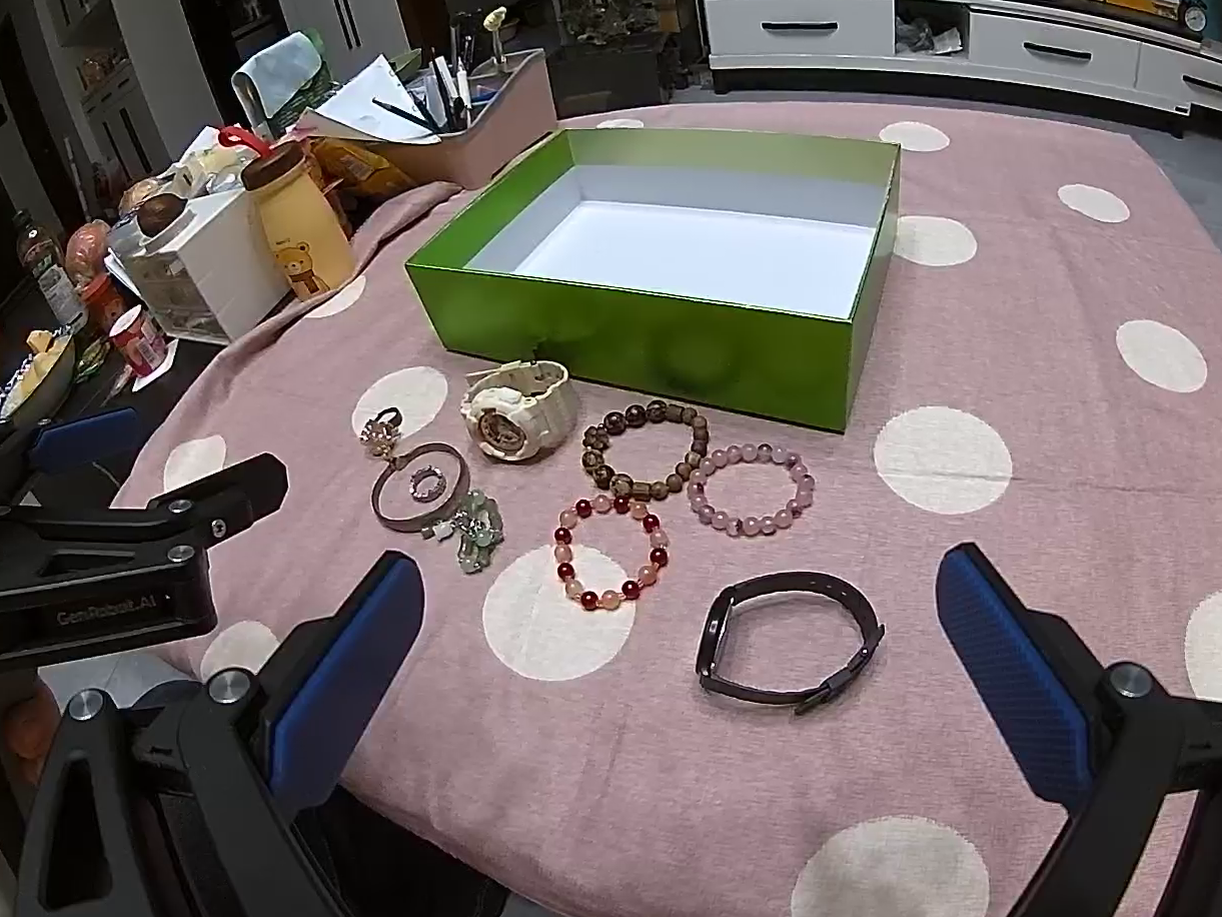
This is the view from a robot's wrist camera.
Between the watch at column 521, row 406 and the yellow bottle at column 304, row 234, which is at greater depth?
The yellow bottle.
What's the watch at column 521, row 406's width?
6.2 centimeters.
